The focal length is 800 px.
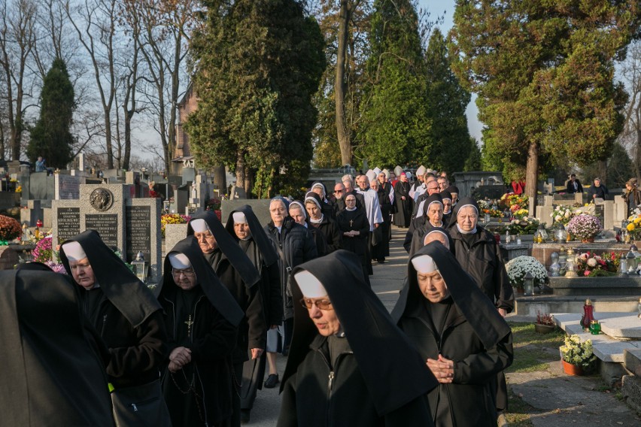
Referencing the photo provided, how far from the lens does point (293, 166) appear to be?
3212 centimetres

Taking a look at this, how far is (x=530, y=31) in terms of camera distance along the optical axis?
3203cm

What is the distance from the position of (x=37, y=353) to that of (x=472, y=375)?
251cm

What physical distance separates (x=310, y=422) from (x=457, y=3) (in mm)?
33177

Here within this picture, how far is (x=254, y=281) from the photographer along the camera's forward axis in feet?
22.0

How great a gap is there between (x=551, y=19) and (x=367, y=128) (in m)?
15.5

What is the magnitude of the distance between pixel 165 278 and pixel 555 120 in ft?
94.3

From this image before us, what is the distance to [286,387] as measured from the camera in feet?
12.0

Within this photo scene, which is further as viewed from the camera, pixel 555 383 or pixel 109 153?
pixel 109 153

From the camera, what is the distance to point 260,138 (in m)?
30.3

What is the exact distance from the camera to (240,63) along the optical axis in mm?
30562

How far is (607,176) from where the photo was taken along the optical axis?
62.2 m

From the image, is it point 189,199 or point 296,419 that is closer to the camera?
point 296,419

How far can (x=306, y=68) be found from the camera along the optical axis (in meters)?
32.1

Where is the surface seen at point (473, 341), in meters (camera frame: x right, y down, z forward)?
(0.89, 0.74, 4.61)

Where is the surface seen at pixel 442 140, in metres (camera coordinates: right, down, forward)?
(8.61, -5.14, 56.44)

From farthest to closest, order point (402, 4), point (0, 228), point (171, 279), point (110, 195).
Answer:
point (402, 4)
point (0, 228)
point (110, 195)
point (171, 279)

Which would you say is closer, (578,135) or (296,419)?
(296,419)

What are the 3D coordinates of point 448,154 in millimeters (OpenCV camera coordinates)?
(9216, -4243, 57219)

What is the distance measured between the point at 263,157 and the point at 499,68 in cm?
1058

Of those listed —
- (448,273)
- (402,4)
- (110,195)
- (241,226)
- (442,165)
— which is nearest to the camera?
(448,273)

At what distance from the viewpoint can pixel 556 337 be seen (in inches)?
405

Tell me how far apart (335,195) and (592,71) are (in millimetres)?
18508
